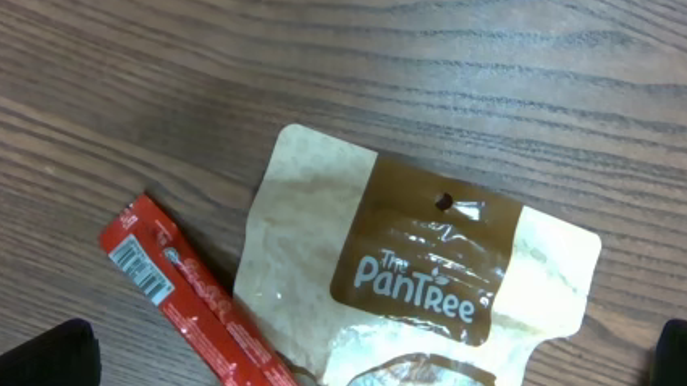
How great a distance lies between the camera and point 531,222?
23.0cm

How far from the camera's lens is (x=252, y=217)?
9.06 inches

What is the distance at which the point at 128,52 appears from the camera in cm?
22.7

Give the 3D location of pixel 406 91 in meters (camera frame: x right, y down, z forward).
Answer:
(0.028, -0.045, 0.227)

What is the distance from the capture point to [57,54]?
22.8 cm

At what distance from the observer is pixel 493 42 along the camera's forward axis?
222 mm

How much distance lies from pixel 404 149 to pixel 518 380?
0.12m

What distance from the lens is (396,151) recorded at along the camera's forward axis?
233 mm

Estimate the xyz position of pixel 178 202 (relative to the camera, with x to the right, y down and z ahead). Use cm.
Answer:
(-7.4, 0.4, 24.1)

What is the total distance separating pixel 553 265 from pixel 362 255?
0.09 m

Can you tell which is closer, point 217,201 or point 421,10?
point 421,10

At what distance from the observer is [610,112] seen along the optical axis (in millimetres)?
227

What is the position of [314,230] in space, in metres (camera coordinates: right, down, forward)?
(-0.012, 0.015, 0.224)

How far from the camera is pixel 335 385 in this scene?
23.3 cm

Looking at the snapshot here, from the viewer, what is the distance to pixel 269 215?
8.96 inches

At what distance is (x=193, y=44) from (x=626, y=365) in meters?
0.25

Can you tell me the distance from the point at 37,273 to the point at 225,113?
0.381ft

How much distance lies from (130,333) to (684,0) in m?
0.29

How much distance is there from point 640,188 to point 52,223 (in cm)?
26.9
